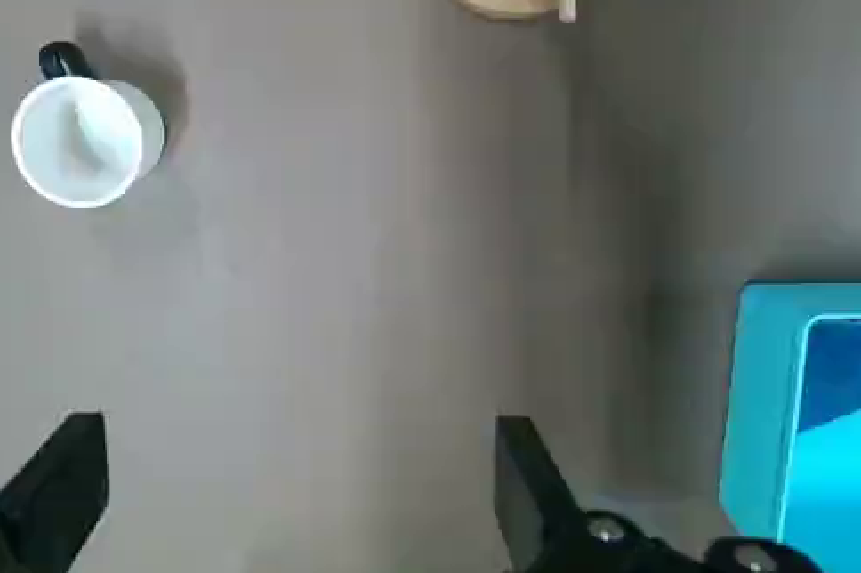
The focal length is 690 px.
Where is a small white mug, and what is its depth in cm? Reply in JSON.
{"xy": [86, 136], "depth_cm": 57.8}
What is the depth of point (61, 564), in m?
0.12
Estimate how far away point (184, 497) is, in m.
0.64
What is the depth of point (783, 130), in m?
0.58
